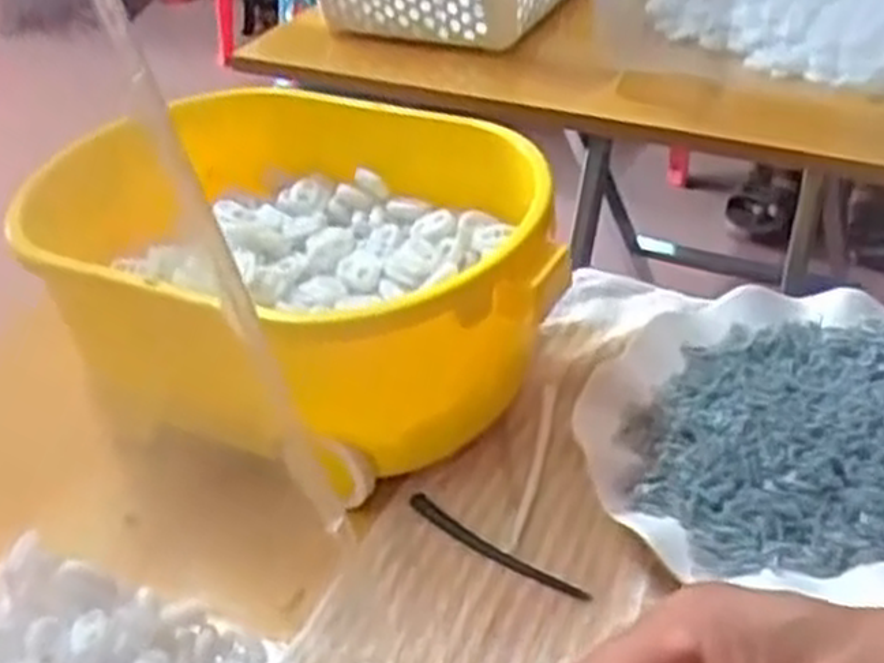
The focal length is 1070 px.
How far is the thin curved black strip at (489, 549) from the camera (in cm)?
41.9
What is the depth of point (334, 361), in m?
0.44
